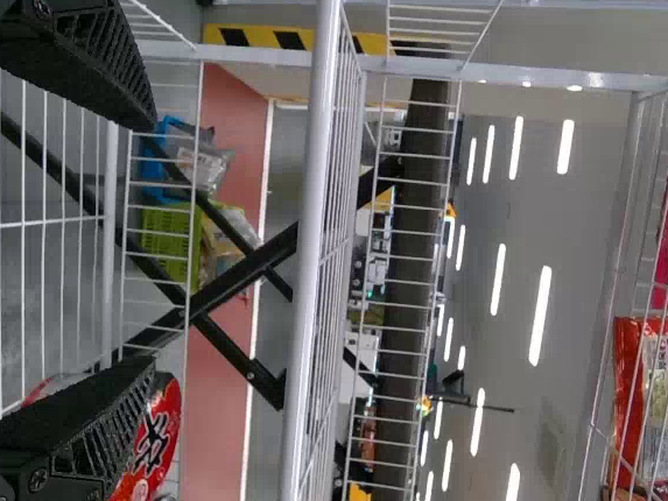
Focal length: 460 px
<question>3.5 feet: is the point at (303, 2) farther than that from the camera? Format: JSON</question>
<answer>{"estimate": true}</answer>
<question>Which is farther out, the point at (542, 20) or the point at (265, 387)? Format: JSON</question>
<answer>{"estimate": "point at (542, 20)"}</answer>
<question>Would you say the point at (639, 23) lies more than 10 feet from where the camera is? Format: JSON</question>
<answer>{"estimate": false}</answer>
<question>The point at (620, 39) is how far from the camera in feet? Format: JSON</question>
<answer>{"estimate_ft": 4.4}</answer>
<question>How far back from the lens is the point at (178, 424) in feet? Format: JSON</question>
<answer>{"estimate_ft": 1.6}</answer>
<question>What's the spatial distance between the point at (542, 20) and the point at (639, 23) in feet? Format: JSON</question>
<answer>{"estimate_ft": 0.9}</answer>
